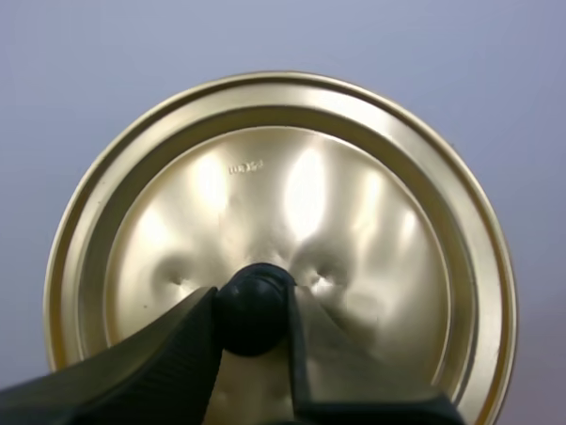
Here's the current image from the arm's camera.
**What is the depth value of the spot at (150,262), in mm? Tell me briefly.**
Roughly 164 millimeters from the viewpoint.

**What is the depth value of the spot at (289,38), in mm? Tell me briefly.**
Roughly 293 millimeters from the viewpoint.

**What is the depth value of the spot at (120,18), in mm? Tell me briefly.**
Roughly 296 millimeters from the viewpoint.

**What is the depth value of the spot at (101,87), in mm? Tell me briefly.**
Roughly 307 millimeters from the viewpoint.

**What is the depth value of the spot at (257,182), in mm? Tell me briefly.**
Roughly 160 millimeters from the viewpoint.

